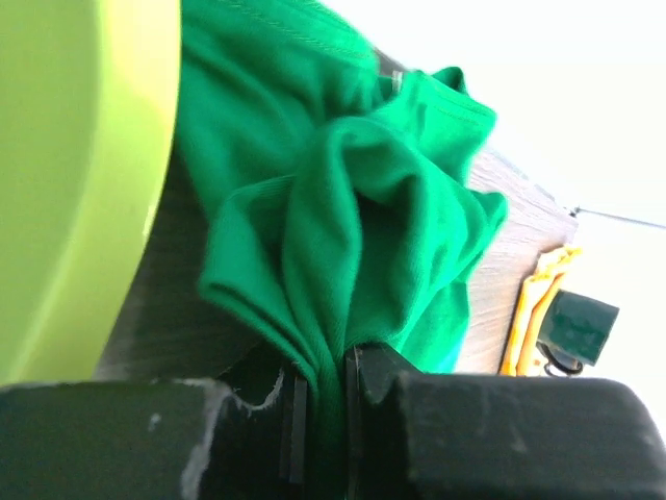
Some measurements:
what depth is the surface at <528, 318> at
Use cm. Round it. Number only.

54

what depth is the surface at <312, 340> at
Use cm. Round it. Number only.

10

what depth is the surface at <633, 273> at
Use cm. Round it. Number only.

71

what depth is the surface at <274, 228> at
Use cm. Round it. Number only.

12

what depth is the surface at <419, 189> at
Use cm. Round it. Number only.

13

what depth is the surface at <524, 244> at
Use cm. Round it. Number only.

48

